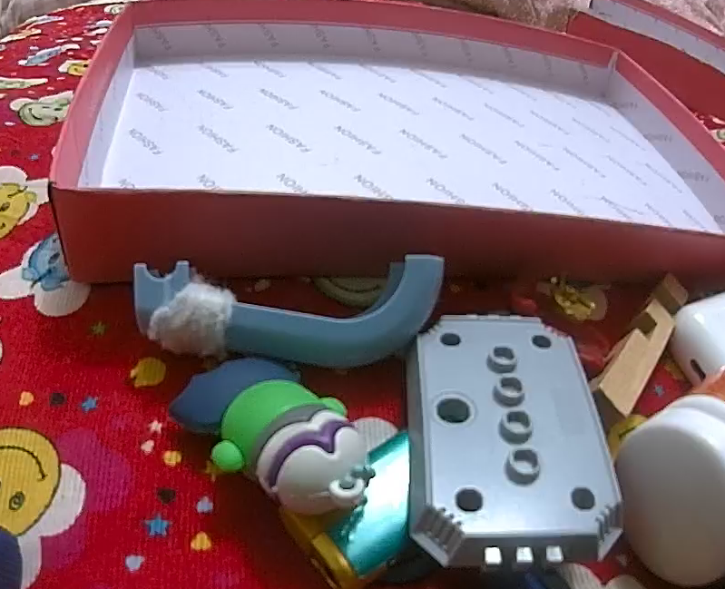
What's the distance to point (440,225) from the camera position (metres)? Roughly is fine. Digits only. 0.14
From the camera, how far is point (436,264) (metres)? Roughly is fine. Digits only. 0.13
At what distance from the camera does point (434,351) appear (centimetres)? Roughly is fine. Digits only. 13
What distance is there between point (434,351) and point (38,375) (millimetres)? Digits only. 97
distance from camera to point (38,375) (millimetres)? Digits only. 120
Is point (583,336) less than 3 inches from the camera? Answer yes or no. No.
